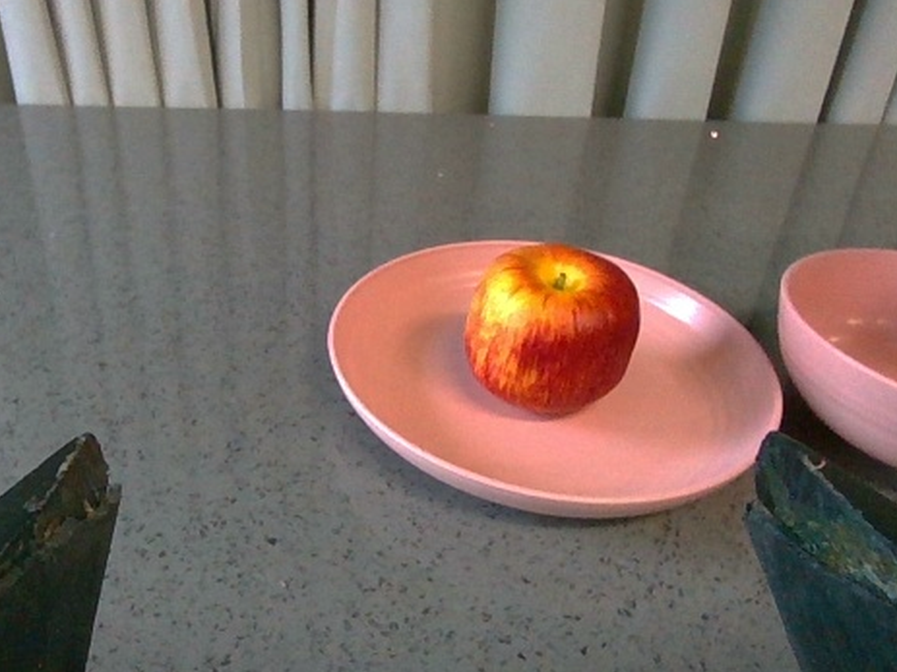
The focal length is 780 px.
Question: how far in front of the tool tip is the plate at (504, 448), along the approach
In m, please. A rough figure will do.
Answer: Approx. 0.16 m.

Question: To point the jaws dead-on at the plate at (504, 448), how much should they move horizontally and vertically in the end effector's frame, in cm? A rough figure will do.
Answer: Go 6 cm to the right and 15 cm down.

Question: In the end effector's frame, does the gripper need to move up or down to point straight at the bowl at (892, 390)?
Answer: In the end effector's frame, the vertical direction toward the bowl at (892, 390) is down.

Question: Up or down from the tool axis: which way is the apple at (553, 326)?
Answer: For pointing at the apple at (553, 326), the required vertical shift in the gripper's frame is down.

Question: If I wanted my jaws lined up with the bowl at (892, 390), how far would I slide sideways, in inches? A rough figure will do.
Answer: It's 7 in to the right.

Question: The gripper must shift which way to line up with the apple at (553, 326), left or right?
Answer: Right.

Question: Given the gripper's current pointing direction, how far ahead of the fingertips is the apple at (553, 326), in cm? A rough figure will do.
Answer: About 18 cm.

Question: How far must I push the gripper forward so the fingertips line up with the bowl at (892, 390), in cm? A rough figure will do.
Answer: 14 cm from the fingertips.

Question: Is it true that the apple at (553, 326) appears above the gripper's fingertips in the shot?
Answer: Yes.

